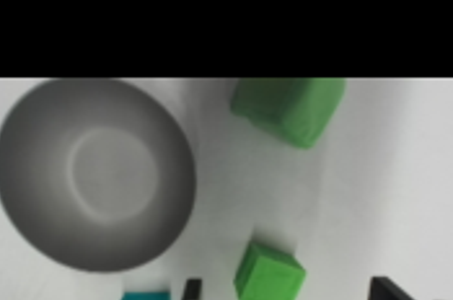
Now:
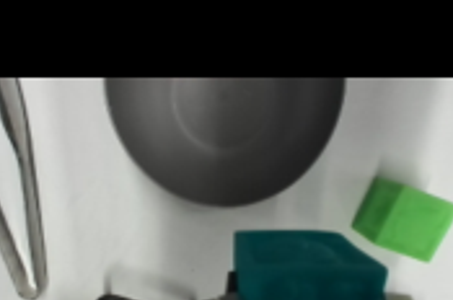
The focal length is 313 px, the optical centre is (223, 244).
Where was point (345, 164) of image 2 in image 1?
[224, 230]
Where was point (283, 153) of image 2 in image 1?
[161, 225]
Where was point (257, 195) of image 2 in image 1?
[133, 262]
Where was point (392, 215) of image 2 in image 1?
[251, 279]
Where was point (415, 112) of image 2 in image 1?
[278, 190]
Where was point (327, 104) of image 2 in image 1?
[187, 191]
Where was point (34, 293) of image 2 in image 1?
out of view
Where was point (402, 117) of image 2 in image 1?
[268, 194]
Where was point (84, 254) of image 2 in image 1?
out of view
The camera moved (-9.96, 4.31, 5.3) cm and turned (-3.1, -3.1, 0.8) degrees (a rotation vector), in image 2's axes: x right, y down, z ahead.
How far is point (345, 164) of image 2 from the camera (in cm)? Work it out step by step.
Match in image 1: (224, 230)
Lens distortion: small
Without the rotation = (224, 230) rotated by (3.1, 3.1, -0.8) degrees = (241, 213)
Shift in x = 241 - 345 = -104 px
Pixels from centre = 241 - 223 = 18 px
Depth = (focal length * move right - pixels from centre * move ahead) / shift = (313 * (-9.96) - 18 * 5.3) / (-104) = (-3117.48 - 95.4) / (-104) = -3212.88 / (-104) = 30.9 cm
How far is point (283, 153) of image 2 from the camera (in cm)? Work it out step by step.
Match in image 1: (161, 225)
Lens distortion: small
Without the rotation = (161, 225) rotated by (3.1, 3.1, -0.8) degrees = (178, 209)
Shift in x = 178 - 283 = -105 px
Pixels from centre = 178 - 223 = -45 px
Depth = (focal length * move right - pixels from centre * move ahead) / shift = (313 * (-9.96) - (-45) * 5.3) / (-105) = (-3117.48 - (-238.5)) / (-105) = -2878.98 / (-105) = 27.4 cm
